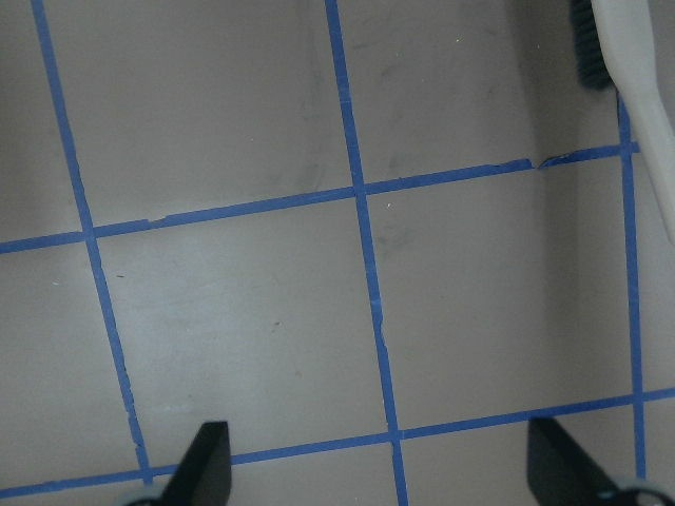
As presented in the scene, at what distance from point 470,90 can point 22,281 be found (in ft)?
1.429

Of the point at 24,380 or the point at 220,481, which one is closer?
the point at 220,481

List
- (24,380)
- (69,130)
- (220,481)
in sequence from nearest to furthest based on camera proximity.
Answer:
(220,481) < (69,130) < (24,380)

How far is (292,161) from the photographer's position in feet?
1.403

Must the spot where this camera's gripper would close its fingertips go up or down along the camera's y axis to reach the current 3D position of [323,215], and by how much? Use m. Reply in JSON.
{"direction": "up", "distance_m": 0.090}

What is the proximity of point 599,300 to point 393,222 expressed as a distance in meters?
0.206

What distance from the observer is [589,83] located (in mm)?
420

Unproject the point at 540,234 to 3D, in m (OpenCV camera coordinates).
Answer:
(0.178, -0.014, 0.441)

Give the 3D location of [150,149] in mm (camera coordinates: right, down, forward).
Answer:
(-168, -87, 424)

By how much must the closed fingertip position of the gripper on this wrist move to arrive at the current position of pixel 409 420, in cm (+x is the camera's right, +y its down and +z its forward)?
(5.3, 10.5, 31.1)

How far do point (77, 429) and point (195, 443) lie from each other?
1.377 feet

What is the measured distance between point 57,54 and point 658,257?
560 mm

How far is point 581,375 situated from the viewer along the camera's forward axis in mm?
465

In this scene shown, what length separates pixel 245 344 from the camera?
45.5 centimetres

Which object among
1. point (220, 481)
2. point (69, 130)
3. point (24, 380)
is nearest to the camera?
point (220, 481)

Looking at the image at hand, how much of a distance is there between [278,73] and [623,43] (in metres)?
0.270

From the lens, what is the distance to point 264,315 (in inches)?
17.76

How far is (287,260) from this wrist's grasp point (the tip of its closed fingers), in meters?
0.294

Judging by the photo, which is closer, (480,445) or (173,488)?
(173,488)

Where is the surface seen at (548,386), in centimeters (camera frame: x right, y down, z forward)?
(19.6, 13.1, 46.7)

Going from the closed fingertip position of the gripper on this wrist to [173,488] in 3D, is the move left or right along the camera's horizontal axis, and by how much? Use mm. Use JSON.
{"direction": "left", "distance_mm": 49}

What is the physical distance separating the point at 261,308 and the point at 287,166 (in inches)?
5.21

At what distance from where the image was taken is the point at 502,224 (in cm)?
43.9

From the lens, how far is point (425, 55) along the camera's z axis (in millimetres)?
414

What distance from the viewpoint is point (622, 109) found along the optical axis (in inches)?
16.68

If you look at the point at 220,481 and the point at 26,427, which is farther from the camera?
the point at 26,427

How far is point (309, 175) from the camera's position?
430 millimetres
